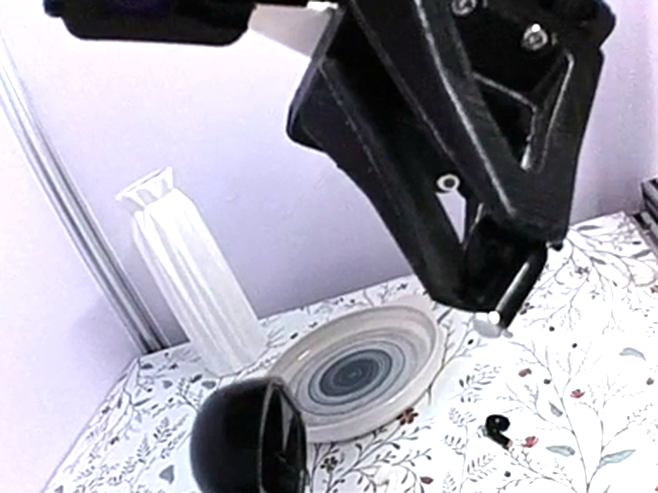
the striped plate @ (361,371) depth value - 54.8 cm.
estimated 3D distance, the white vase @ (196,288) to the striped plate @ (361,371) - 20.7 cm.
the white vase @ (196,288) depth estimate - 63.2 cm.
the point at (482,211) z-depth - 11.0 cm.
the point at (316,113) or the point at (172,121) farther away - The point at (172,121).
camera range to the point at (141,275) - 84.5 cm.
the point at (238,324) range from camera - 66.2 cm.
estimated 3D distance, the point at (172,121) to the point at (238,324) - 27.6 cm.
